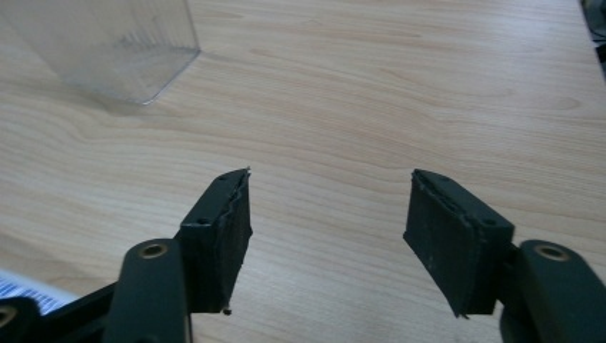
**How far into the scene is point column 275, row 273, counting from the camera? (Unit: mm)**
160 millimetres

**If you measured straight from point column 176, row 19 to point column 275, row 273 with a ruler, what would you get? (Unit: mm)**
211 millimetres

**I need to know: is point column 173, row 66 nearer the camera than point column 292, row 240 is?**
No

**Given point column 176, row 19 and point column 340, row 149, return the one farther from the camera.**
Point column 176, row 19

